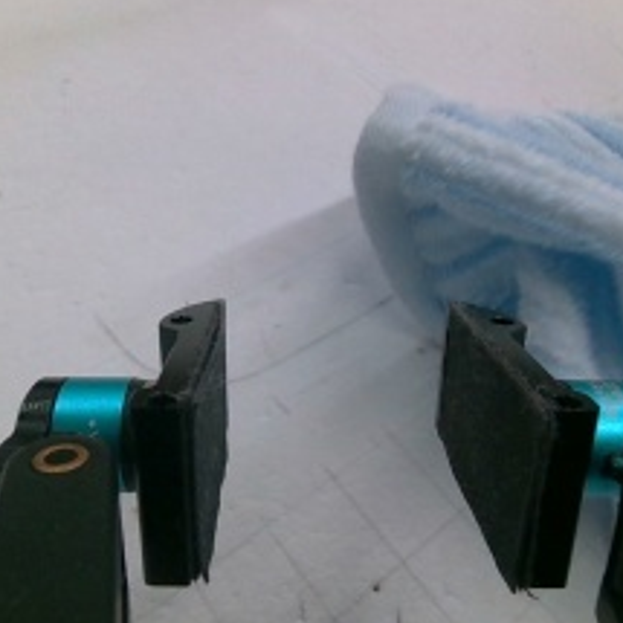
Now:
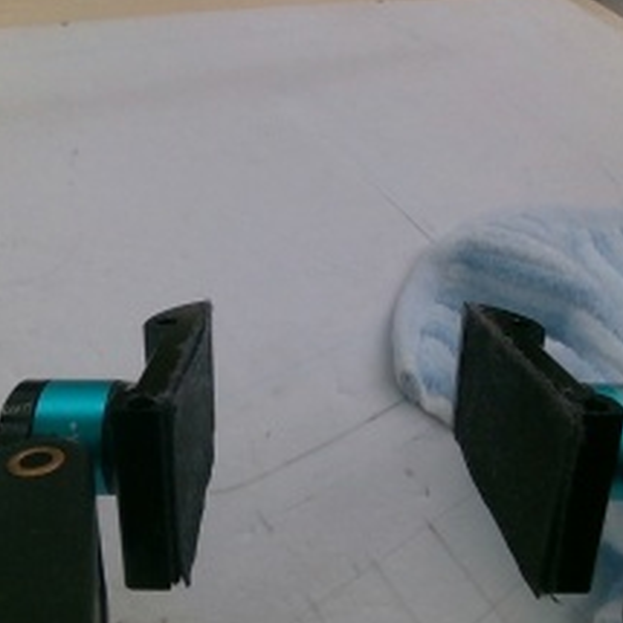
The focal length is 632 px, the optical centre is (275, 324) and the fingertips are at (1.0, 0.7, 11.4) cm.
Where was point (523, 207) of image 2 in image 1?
[525, 97]
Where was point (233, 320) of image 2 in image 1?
[235, 224]
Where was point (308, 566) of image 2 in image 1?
[325, 441]
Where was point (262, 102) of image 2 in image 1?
[251, 14]
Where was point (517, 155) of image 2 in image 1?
[519, 39]
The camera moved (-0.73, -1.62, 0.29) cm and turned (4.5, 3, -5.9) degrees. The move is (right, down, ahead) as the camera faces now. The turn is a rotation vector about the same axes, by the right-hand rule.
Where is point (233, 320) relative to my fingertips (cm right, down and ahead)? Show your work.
Same point in image 1: (235, 224)
Lens distortion: small
With the camera's turn undone = (235, 224) rotated by (-4.5, -3, 5.9) degrees = (210, 269)
Parallax in y = 269 - 320 = -51 px
Pixels from centre = 269 - 324 = -55 px
Depth = (focal length * move down - pixels from centre * move ahead) / parallax = (632 * (-1.62) - (-55) * 0.29) / (-51) = (-1023.84 - (-15.95)) / (-51) = -1007.89 / (-51) = 19.8 cm
Right of the camera = (x - centre x) * depth / focal length = (233 - 275) * 19.8 / 632 = -1.3 cm
Down from the camera = (y - centre y) * depth / focal length = (320 - 324) * 19.8 / 632 = -0.1 cm
From the fingertips = (right, down, depth) - fingertips = (-1.3, -0.1, 19.8) - (1.0, 0.7, 11.4) = (-2.3, -0.8, 8.4) cm
If I closed now, would that point be between the fingertips? no
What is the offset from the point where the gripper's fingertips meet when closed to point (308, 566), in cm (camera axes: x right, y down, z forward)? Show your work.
Same point in image 1: (325, 441)
Lens distortion: small
With the camera's turn undone = (325, 441) rotated by (-4.5, -3, 5.9) degrees = (277, 496)
Parallax in y = 496 - 566 = -70 px
Pixels from centre = 496 - 324 = 172 px
Depth = (focal length * move down - pixels from centre * move ahead) / parallax = (632 * (-1.62) - 172 * 0.29) / (-70) = (-1023.84 - 49.88) / (-70) = -1073.72 / (-70) = 15.3 cm
Right of the camera = (x - centre x) * depth / focal length = (308 - 275) * 15.3 / 632 = 0.8 cm
Down from the camera = (y - centre y) * depth / focal length = (566 - 324) * 15.3 / 632 = 5.9 cm
From the fingertips = (right, down, depth) - fingertips = (0.8, 5.9, 15.3) - (1.0, 0.7, 11.4) = (-0.2, 5.2, 3.9) cm
If I closed now, would that point be between the fingertips? no
